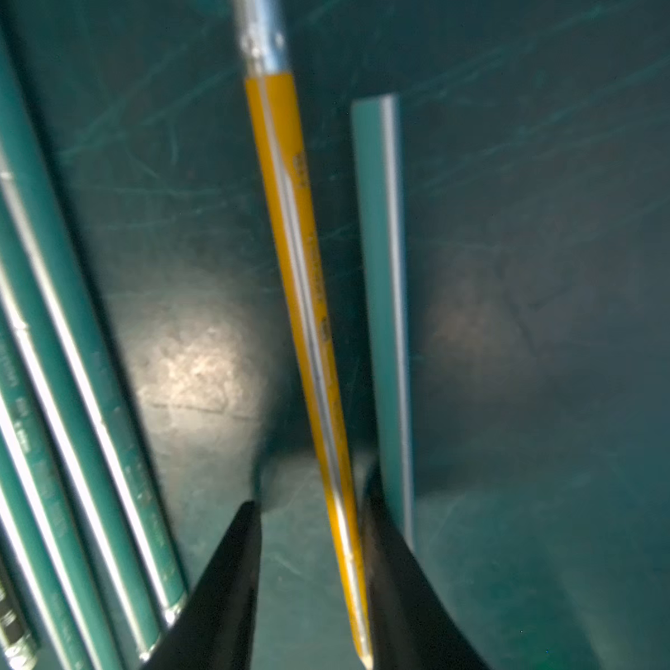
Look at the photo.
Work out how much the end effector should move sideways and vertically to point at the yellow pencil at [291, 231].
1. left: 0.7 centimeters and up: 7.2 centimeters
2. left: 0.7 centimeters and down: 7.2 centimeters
1

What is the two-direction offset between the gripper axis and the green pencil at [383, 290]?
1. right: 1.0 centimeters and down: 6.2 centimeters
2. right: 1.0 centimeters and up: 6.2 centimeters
2

